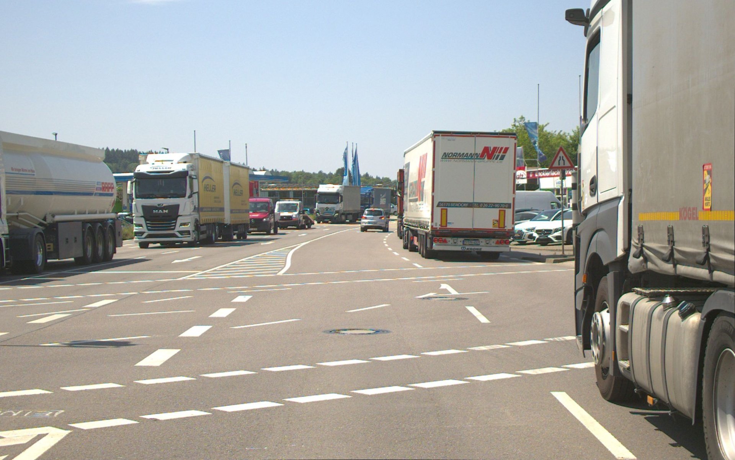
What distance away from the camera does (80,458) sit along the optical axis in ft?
26.2

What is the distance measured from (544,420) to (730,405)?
2638 millimetres

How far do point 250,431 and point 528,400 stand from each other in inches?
103

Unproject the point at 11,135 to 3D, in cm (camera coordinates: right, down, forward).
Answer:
(-802, -202, 2976)

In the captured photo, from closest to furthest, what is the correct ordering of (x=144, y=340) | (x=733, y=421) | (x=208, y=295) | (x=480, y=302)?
(x=733, y=421), (x=144, y=340), (x=480, y=302), (x=208, y=295)

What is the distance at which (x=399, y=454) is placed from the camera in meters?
8.13

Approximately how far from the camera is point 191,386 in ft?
36.9

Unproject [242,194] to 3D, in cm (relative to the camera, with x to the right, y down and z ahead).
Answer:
(-623, -154, 6649)

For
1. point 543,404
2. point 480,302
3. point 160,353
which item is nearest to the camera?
point 543,404

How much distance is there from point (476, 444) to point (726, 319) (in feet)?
6.44

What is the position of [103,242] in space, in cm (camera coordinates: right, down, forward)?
(-752, 48, 3776)

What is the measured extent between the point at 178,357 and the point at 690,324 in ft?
22.4

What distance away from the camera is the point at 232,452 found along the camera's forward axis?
8239 mm

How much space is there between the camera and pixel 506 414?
980 cm

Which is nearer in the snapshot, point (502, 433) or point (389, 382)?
point (502, 433)

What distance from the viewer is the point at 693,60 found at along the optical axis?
752 centimetres

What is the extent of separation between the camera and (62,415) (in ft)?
31.3

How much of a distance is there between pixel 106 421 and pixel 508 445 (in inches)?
112

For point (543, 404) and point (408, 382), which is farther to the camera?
point (408, 382)

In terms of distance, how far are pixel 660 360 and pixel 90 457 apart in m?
3.60

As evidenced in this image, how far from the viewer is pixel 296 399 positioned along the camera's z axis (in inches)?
411

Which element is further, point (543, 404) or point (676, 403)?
point (543, 404)

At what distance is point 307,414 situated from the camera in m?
9.67
